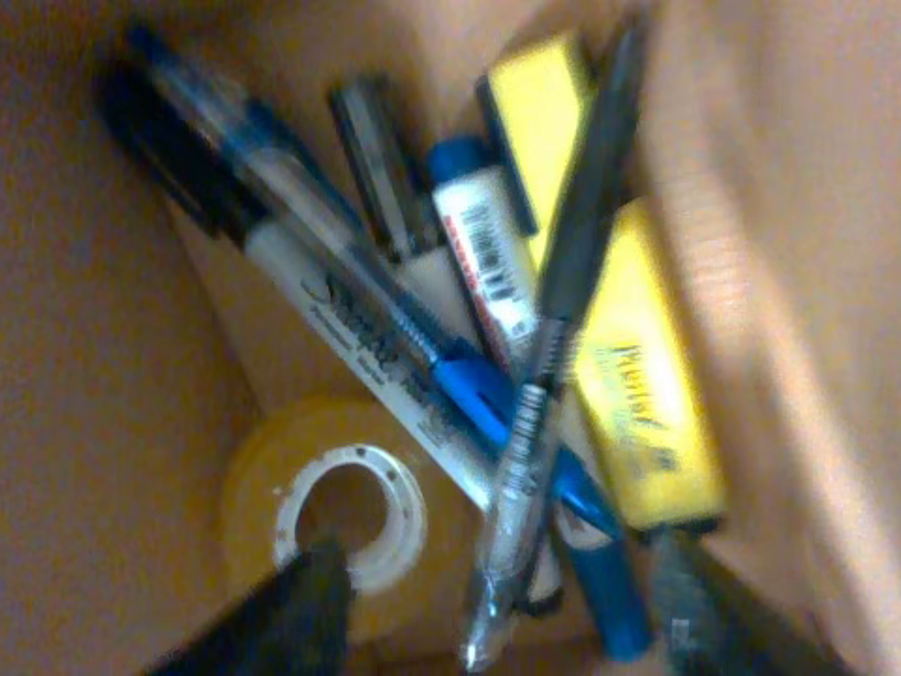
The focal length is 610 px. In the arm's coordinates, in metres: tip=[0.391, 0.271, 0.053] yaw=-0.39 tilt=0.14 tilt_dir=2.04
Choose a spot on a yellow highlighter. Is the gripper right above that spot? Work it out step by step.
Yellow highlighter: pixel (635, 376)
Going straight down, the gripper lands at: (523, 457)
Error right in the image ≈ 0.023 m
Error up in the image ≈ 0.012 m
Image right, in the arm's axes = (cos(yaw), sin(yaw)) = (cos(-0.39), sin(-0.39)) = (0.925, -0.380)
Image up, in the arm's axes = (-sin(yaw), cos(yaw)) = (0.380, 0.925)
Move = error right × image right + error up × image up = 0.023 × (0.925, -0.380) + 0.012 × (0.380, 0.925) = (0.026, 0.002) m
New position = tip + move = (0.391, 0.271) + (0.026, 0.002) = (0.417, 0.273) m
Distance to move = √(0.026² + 0.002²) = 0.026 m
Lined up (within 0.02 m)? 0.026 ≥ 0.02, so no
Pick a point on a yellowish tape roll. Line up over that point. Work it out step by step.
Yellowish tape roll: pixel (335, 477)
Going straight down, the gripper lands at: (523, 457)
Error right in the image ≈ -0.044 m
Error up in the image ≈ -0.013 m
Image right, in the arm's axes = (cos(yaw), sin(yaw)) = (cos(-0.39), sin(-0.39)) = (0.925, -0.380)
Image up, in the arm's axes = (-sin(yaw), cos(yaw)) = (0.380, 0.925)
Move = error right × image right + error up × image up = -0.044 × (0.925, -0.380) + (-0.013) × (0.380, 0.925) = (-0.046, 0.005) m
New position = tip + move = (0.391, 0.271) + (-0.046, 0.005) = (0.345, 0.276) m
Distance to move = √((-0.046)² + 0.005²) = 0.046 m
Lined up to begin with (within 0.02 m)? 0.046 ≥ 0.02, so no
